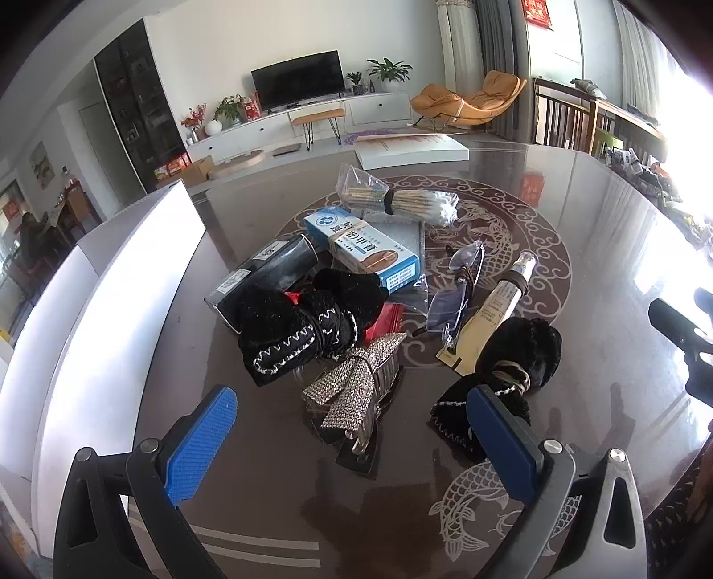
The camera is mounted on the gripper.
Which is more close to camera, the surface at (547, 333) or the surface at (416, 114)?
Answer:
Looks like the surface at (547, 333).
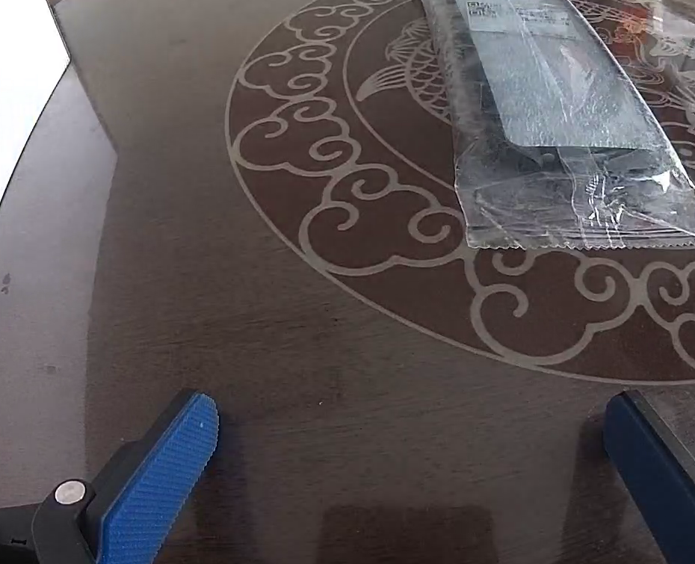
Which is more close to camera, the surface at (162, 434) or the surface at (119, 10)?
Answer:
Looks like the surface at (162, 434).
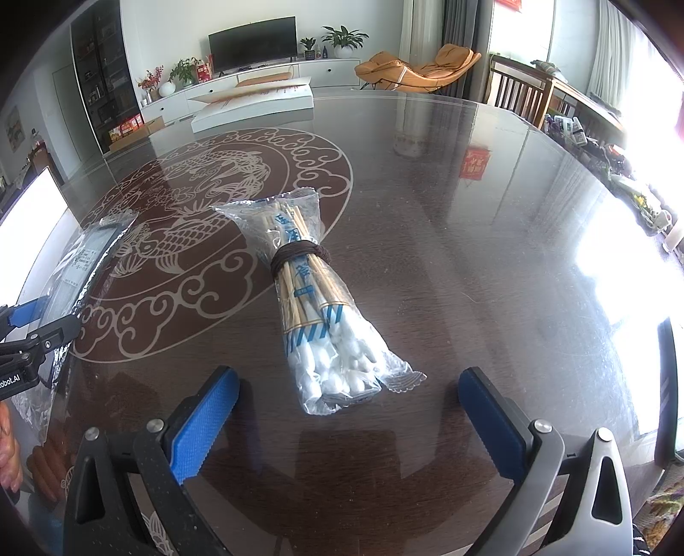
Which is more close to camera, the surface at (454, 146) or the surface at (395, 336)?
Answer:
Looks like the surface at (395, 336).
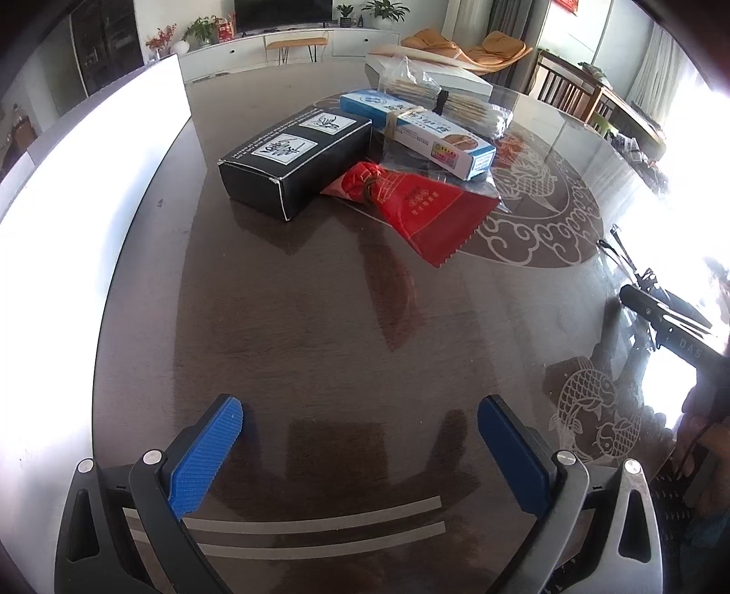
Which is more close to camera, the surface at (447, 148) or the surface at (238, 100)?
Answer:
Looks like the surface at (447, 148).
